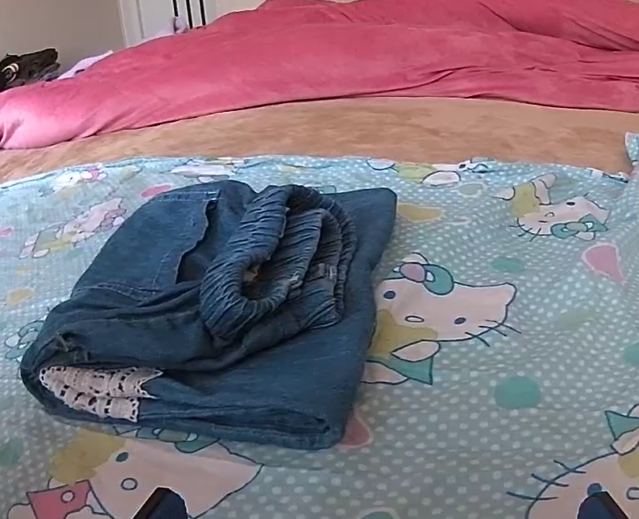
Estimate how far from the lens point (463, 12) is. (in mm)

953 mm

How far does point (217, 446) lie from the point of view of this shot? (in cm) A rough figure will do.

20 cm

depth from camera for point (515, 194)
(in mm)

368 mm

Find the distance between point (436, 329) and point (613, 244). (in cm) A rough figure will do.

14 cm

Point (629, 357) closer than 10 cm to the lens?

No

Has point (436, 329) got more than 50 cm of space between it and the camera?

No

